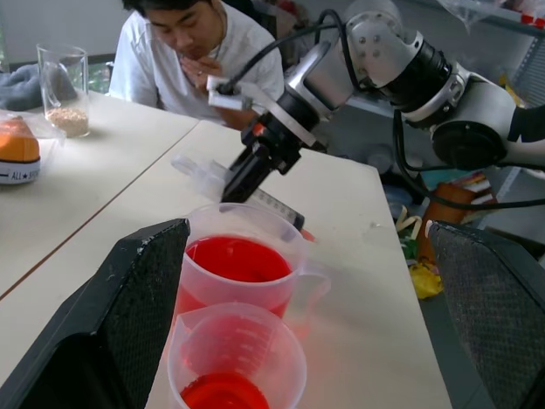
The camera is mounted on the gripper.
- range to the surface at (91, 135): 558 millimetres.
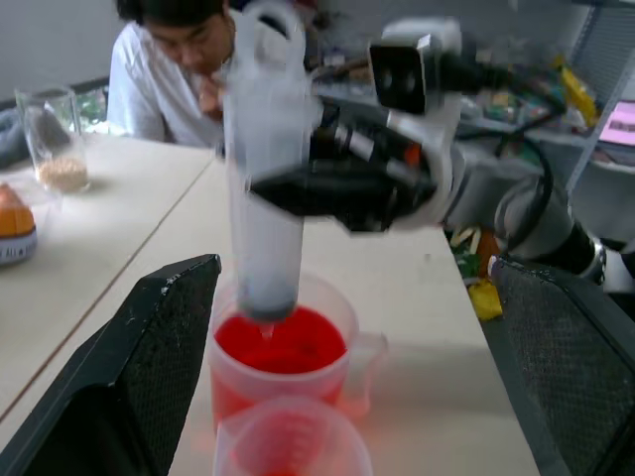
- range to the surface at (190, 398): 79 millimetres.
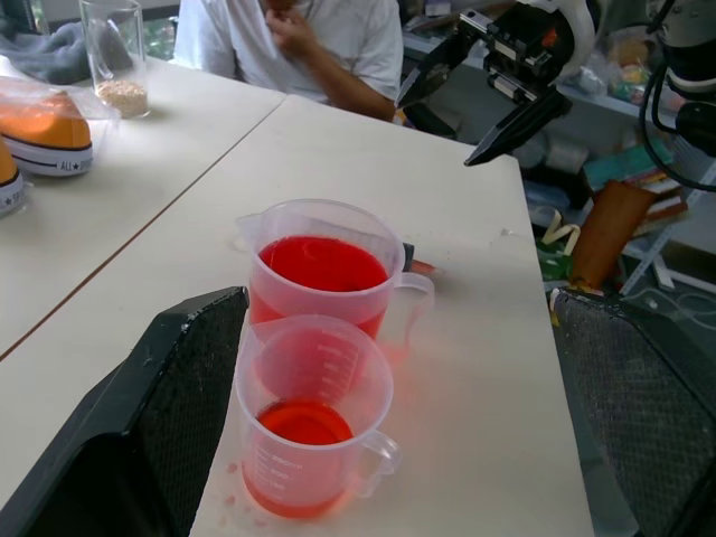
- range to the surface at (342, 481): 233 millimetres.
